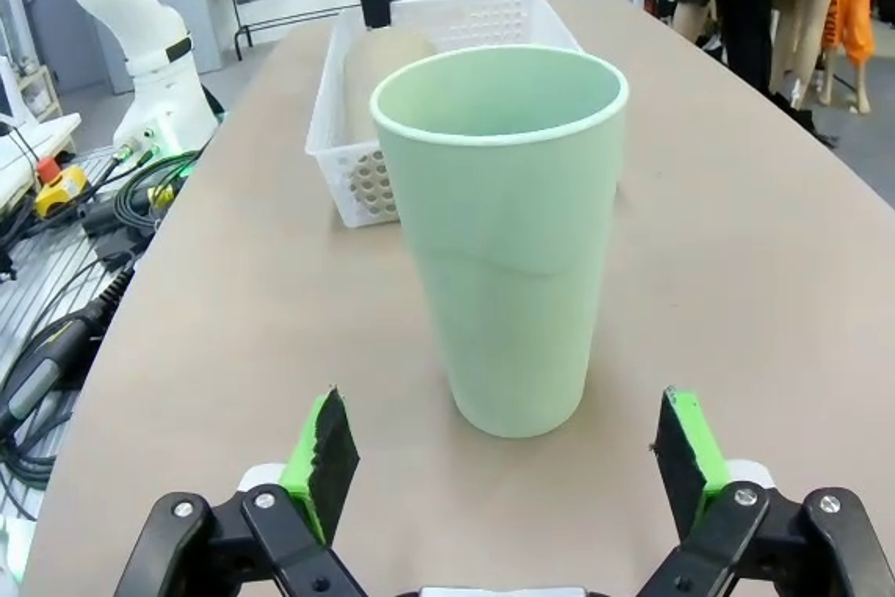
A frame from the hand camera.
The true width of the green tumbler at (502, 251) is 0.074m.
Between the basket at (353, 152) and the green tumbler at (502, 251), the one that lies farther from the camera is the basket.
